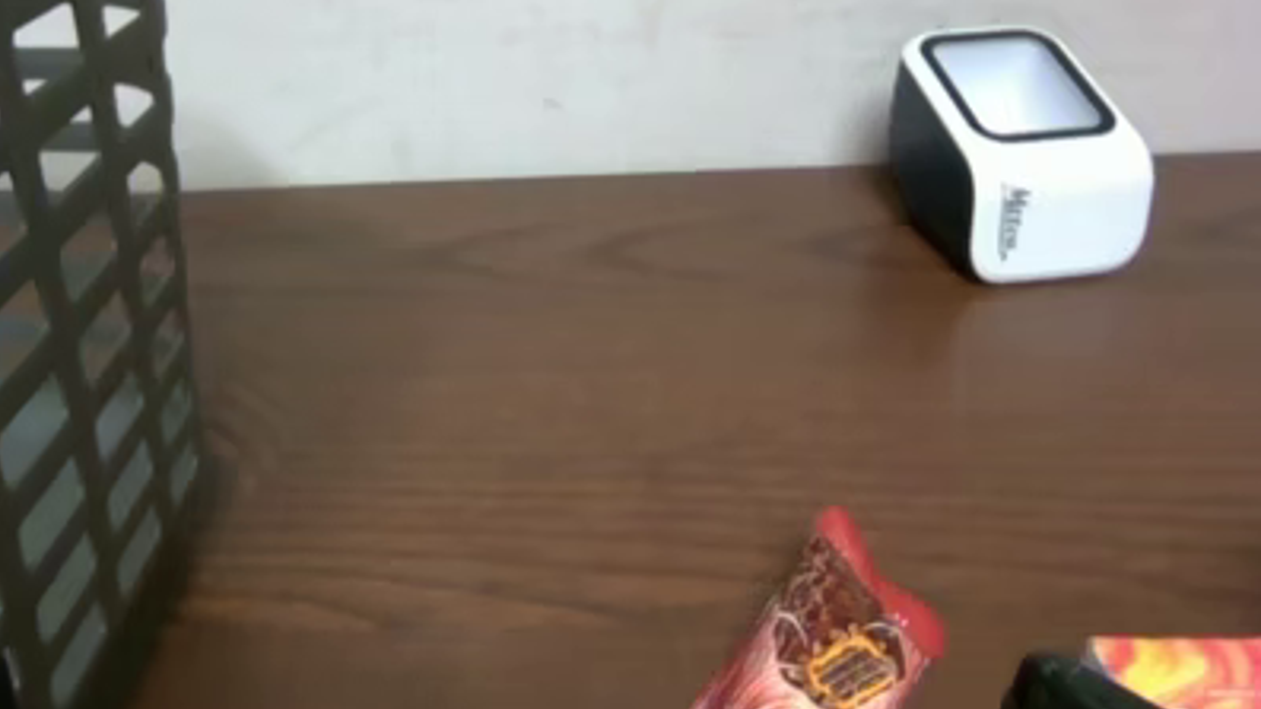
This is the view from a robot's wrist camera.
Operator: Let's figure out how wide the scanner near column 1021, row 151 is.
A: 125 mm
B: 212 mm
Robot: A: 125 mm
